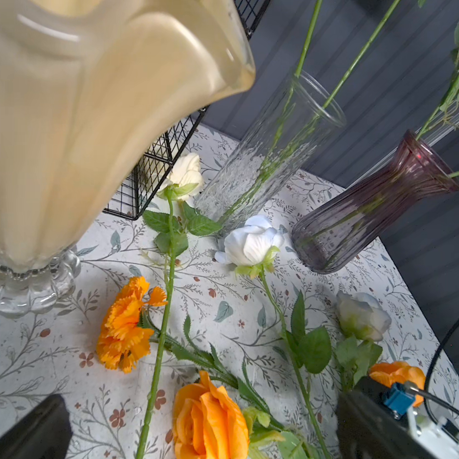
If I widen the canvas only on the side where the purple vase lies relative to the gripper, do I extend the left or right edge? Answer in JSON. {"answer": "right"}
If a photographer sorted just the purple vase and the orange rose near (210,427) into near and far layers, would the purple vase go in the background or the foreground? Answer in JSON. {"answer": "the background"}
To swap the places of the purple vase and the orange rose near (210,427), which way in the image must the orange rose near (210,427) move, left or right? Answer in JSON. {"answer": "right"}
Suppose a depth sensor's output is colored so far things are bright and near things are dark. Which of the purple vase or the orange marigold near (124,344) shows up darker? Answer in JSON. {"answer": "the orange marigold"}
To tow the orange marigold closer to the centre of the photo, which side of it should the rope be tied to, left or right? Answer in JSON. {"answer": "right"}
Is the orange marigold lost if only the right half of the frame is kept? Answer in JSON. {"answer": "yes"}
